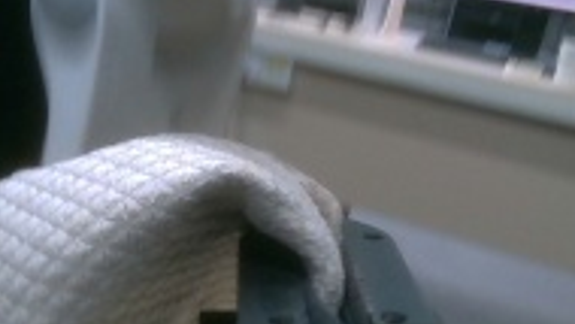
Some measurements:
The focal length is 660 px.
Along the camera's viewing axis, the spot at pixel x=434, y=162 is 1679 mm out.
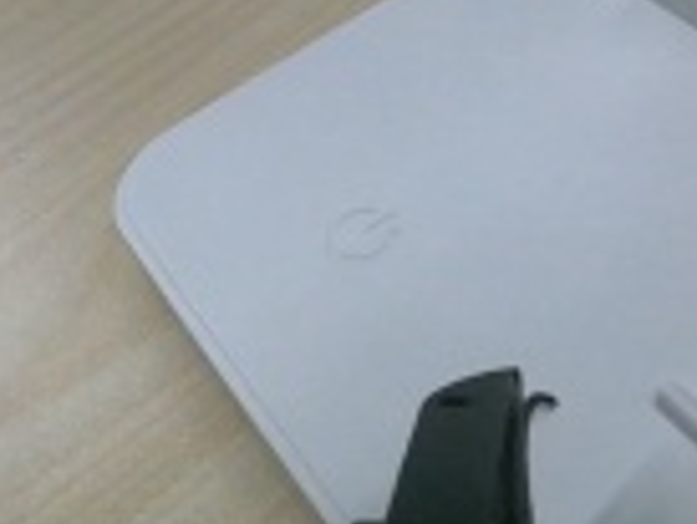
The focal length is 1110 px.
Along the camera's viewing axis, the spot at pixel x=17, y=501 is 158 mm out.
